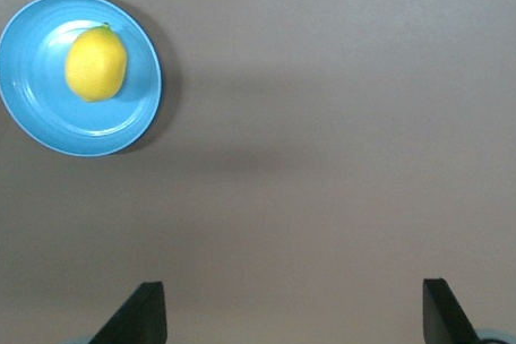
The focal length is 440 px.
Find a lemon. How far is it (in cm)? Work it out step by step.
Location: (96, 61)
Opposite edges: (95, 27), (95, 101)
Size in pixels = 101 − 27 = 74 px
Real size ≈ 8.3 cm
Depth = focal length × real size ÷ size in pixels = 440 × 8.3 ÷ 74 = 49.4 cm
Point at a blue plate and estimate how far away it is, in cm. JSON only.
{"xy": [76, 127], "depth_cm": 54.9}
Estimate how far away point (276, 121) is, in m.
0.561
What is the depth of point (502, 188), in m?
0.581
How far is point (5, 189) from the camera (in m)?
0.576
